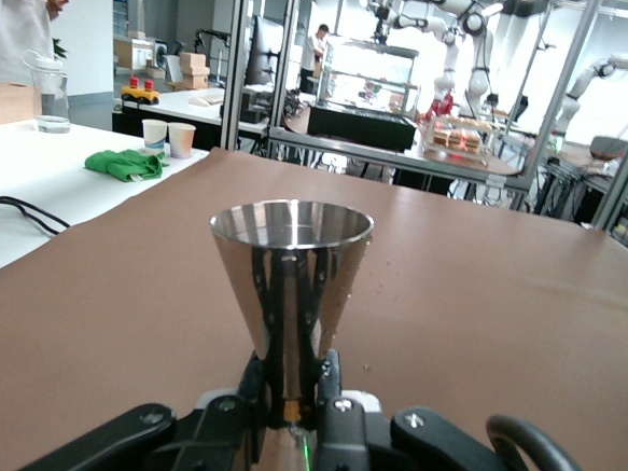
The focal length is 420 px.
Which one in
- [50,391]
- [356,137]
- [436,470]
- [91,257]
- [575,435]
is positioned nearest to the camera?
[436,470]

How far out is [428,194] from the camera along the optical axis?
4.151ft

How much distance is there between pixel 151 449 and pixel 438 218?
102.9 centimetres

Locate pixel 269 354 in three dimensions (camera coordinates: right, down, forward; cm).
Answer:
(-1.3, 3.6, 12.8)

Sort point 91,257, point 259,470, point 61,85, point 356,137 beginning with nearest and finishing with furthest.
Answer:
point 259,470, point 91,257, point 61,85, point 356,137

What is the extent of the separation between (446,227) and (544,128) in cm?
108.2

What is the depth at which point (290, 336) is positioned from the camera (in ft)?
0.401

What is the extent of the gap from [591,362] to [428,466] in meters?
0.603

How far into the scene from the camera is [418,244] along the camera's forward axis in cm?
87.0

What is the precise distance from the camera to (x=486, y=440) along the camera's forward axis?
1.349ft

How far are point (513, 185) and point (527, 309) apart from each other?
130.0cm

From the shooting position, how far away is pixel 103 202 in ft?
2.656

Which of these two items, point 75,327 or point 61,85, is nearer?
point 75,327

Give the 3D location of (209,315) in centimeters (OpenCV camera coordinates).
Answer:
(-13.0, 9.9, 52.2)

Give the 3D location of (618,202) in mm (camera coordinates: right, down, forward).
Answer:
(893, -98, 1195)

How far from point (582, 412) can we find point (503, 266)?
399mm

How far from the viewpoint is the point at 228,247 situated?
11.4 cm

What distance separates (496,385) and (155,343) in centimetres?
39.5

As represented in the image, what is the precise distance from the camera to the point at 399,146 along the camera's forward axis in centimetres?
188.6

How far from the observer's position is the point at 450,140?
6.656 feet

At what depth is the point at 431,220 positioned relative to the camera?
103.4 centimetres

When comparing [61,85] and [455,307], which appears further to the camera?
[61,85]

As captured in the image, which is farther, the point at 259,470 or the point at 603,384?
the point at 603,384
